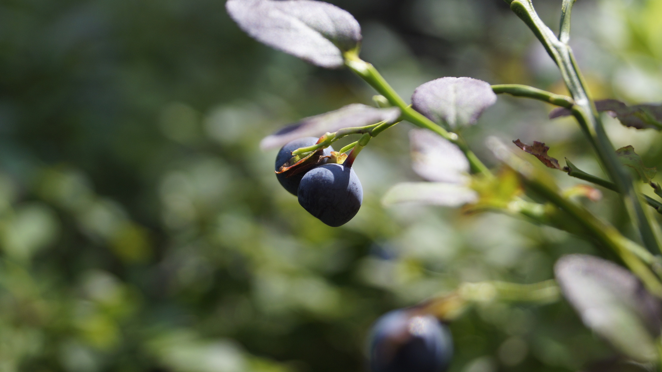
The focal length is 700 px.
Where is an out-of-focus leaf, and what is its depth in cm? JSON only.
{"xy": [330, 123], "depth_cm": 7.4}
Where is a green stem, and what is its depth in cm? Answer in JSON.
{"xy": [408, 110], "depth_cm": 8.4}
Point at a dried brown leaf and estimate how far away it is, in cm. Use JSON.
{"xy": [539, 153], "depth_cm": 8.4}
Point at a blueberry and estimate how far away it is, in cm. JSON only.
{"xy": [331, 193], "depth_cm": 8.7}
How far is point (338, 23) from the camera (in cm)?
8.5
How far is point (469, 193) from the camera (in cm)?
10.5
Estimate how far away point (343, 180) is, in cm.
8.7
